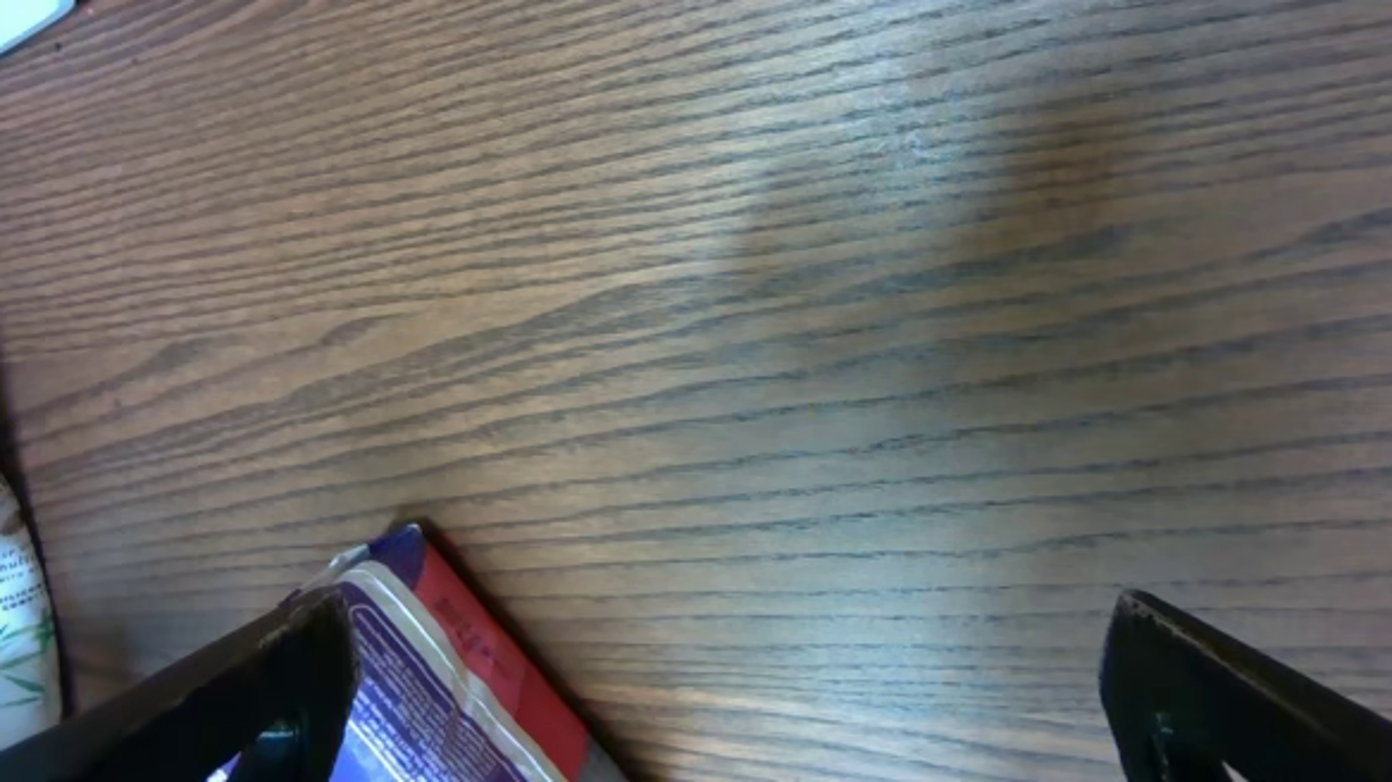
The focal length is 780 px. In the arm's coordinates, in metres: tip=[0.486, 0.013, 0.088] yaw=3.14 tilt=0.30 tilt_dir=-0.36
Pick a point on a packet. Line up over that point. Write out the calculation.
Packet: pixel (13, 659)
Going straight down, the gripper lands at: (840, 379)
Offset right in the image ≈ -0.317 m
Offset up in the image ≈ -0.149 m
Image right, in the arm's axes = (cos(yaw), sin(yaw)) = (cos(3.14), sin(3.14)) = (-1.000, 0.002)
Image up, in the arm's axes = (-sin(yaw), cos(yaw)) = (-0.002, -1.000)
Move = offset right × image right + offset up × image up = -0.317 × (-1.000, 0.002) + (-0.149) × (-0.002, -1.000) = (0.317, 0.148) m
New position = tip + move = (0.486, 0.013) + (0.317, 0.148) = (0.803, 0.161) m
Length of the move = √(0.317² + 0.148²) = 0.350 m
Lined up before moving (within 0.02 m)? 0.350 ≥ 0.02, so no
